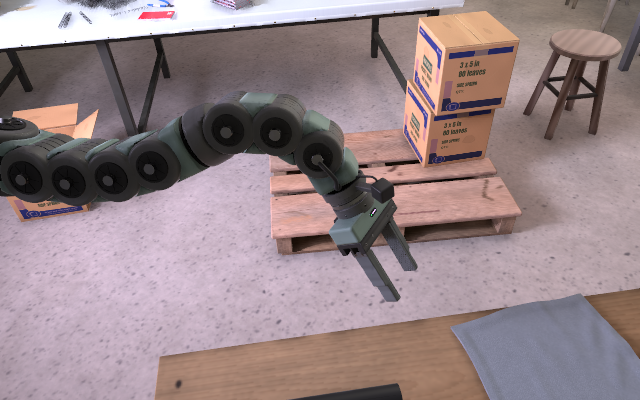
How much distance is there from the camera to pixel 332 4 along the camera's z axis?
1.930m

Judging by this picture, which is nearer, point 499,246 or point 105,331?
point 105,331

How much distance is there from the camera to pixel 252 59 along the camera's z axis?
10.939ft

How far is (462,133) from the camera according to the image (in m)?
2.050

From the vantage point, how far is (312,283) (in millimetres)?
1839

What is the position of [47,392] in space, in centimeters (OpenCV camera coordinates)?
(-86.6, 61.2, 154.7)

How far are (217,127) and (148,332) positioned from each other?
127.9cm

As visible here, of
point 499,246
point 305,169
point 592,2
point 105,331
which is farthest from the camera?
point 592,2

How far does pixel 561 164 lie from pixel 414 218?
0.929m

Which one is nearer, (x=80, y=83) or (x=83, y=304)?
(x=83, y=304)

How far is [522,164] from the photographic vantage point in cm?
234.0

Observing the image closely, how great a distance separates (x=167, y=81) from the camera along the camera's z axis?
3.136 metres

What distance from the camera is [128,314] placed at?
5.787 ft

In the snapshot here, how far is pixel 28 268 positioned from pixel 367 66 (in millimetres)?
2244

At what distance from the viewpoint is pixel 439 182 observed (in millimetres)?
2058

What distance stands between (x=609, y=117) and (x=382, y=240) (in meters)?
1.578

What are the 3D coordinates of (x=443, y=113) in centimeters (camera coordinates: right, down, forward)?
(48.7, -34.1, 192.0)

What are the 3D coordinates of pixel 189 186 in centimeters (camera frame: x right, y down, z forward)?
(-61.9, -6.4, 231.0)

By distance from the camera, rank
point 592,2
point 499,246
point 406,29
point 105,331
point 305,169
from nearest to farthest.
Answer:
point 305,169
point 105,331
point 499,246
point 406,29
point 592,2

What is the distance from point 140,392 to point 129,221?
0.838 meters

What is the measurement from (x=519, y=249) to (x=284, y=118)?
1.566 m

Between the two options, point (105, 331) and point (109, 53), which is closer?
point (105, 331)

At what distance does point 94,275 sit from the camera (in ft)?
6.270
